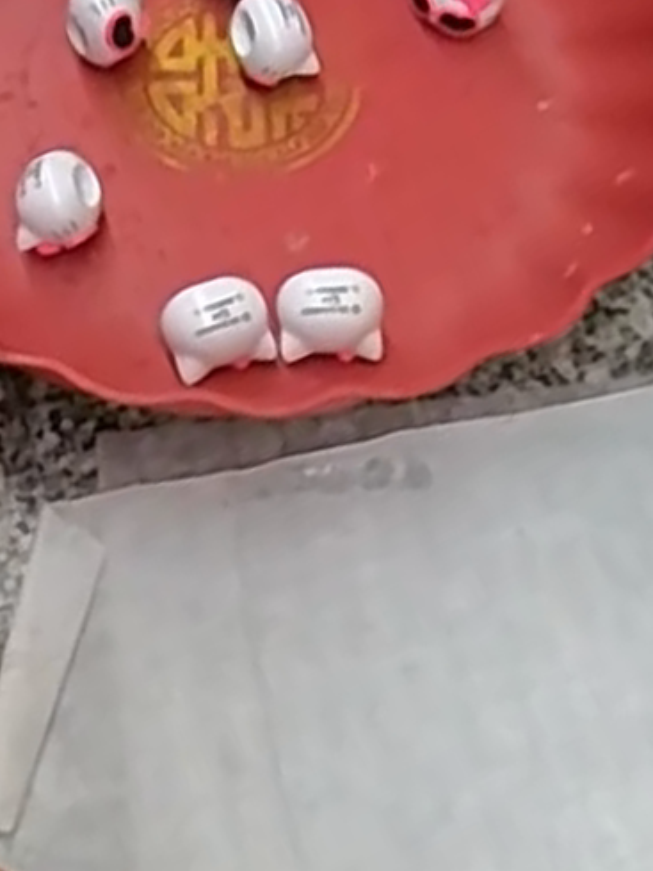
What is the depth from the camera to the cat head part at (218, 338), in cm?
32.5
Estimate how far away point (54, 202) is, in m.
0.336
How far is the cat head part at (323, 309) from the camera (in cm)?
32.5
